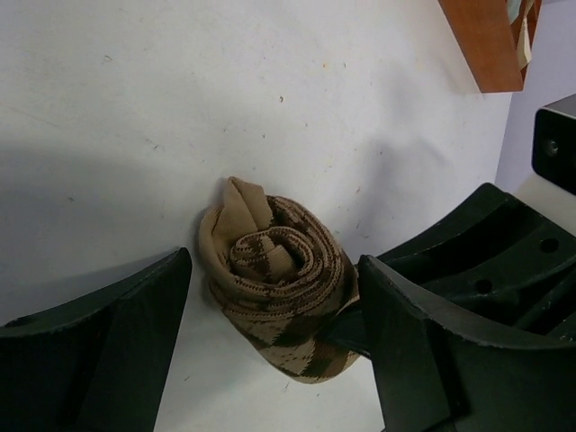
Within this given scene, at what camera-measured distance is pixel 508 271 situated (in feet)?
0.506

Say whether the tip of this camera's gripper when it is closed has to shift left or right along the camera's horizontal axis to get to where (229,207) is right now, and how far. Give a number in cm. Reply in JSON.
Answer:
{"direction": "left", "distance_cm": 2.0}

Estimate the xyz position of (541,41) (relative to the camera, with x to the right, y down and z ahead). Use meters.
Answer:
(0.481, -0.333, 0.658)

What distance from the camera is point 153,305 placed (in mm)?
110

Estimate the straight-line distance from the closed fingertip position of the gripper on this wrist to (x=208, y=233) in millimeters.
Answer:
31

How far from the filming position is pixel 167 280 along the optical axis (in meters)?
0.122

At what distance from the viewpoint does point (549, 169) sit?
0.612 ft

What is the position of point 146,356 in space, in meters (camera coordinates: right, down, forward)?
(-0.042, 0.042, 0.105)

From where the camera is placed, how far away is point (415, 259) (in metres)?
0.182

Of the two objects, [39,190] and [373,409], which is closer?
[39,190]

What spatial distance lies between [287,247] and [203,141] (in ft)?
0.194

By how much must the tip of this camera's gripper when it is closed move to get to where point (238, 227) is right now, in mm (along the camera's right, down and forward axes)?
(-16, -14, 10)

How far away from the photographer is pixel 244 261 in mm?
156

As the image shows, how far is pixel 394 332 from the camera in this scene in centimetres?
9.8

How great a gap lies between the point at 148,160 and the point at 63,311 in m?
0.068

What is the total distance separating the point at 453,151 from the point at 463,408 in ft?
1.354

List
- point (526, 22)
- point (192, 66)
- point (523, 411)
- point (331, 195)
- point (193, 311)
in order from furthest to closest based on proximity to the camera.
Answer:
1. point (526, 22)
2. point (331, 195)
3. point (193, 311)
4. point (192, 66)
5. point (523, 411)

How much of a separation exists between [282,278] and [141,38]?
0.354 ft

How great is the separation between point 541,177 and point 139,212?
210 mm

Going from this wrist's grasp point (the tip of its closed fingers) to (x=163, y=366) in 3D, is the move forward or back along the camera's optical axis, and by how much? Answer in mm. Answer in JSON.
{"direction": "back", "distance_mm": 29}

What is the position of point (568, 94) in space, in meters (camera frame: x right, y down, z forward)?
(0.506, -0.224, 0.627)

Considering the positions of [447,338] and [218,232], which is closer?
[447,338]

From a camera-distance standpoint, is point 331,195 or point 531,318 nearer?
point 531,318

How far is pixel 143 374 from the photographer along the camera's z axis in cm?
10.3

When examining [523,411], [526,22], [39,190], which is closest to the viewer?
[523,411]

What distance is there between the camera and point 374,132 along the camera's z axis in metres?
0.266

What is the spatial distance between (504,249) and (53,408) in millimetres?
191
